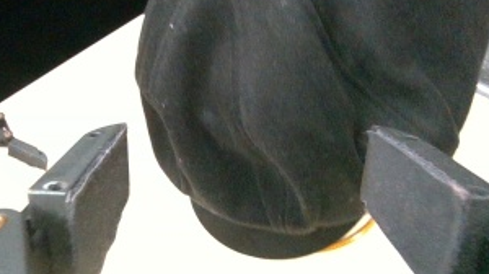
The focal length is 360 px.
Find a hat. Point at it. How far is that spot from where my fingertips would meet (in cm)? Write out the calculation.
Where the fingertips would meet: pixel (239, 139), depth ≈ 11.2 cm
Hat: pixel (318, 25), depth ≈ 14.2 cm
Forward = object depth - fingertip depth = 14.2 - 11.2 = 3.0 cm
Right of the fingertips ≈ 3.4 cm
Down from the fingertips ≈ -4.4 cm
Total distance = sqrt(forward^2 + right^2 + down^2) = sqrt(3.0^2 + 3.4^2 + (-4.4)^2) = 6.3 cm
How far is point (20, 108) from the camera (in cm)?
50.8
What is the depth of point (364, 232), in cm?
30.6
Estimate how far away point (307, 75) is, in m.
0.144
